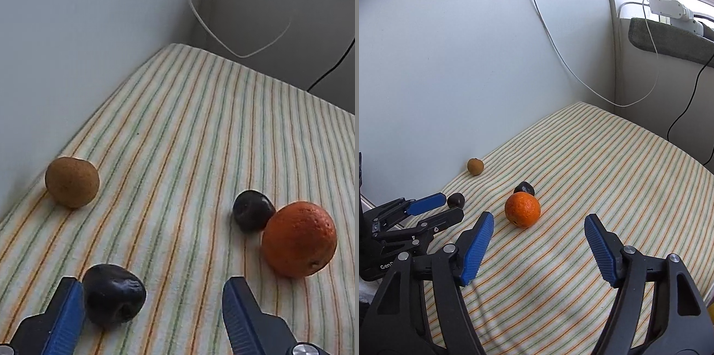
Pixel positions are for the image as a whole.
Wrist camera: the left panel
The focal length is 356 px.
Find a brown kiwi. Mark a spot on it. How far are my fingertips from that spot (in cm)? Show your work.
Where the fingertips would meet: pixel (154, 286), depth ~ 13.1 cm
Brown kiwi: pixel (71, 181), depth ~ 16.7 cm
Forward = object depth - fingertip depth = 16.7 - 13.1 = 3.6 cm
Right of the fingertips ~ -3.9 cm
Down from the fingertips ~ -4.1 cm
Total distance = sqrt(forward**2 + right**2 + down**2) = sqrt(3.6**2 + (-3.9)**2 + (-4.1)**2) = 6.7 cm
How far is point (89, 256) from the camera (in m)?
0.16
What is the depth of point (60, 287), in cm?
11.4
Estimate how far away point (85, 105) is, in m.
0.22
